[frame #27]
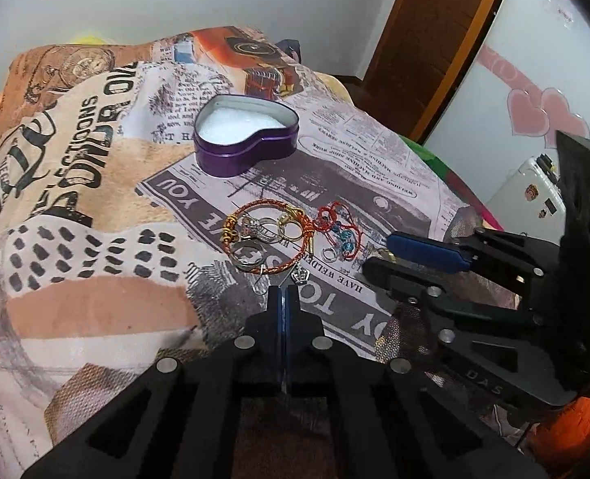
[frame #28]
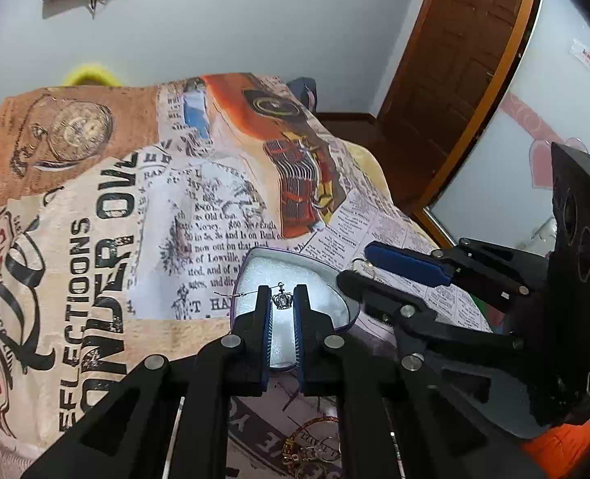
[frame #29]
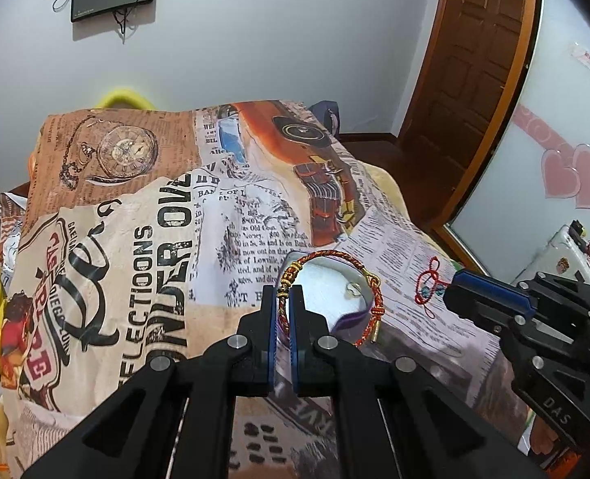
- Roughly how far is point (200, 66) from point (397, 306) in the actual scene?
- Roughly 1.283 m.
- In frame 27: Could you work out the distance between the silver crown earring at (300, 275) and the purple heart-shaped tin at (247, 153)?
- Roughly 0.111 m.
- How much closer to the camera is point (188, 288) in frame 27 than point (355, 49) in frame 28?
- 1.182 m.
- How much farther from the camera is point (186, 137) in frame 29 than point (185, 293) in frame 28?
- 0.330 m.
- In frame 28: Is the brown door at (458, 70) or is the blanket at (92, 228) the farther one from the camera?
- The brown door.
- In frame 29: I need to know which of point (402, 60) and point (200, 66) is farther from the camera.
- Point (402, 60).
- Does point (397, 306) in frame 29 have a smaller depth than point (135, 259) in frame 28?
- No.
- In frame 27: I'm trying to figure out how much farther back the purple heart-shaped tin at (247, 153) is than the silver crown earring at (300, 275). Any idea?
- Roughly 0.044 m.
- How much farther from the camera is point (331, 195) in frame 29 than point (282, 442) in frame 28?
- 0.242 m.
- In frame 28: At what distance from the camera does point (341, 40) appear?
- Roughly 1.194 m.
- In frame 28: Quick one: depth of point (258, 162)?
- Roughly 0.299 m.
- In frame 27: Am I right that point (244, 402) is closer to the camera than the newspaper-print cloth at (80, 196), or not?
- Yes.
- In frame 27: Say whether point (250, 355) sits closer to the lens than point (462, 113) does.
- Yes.
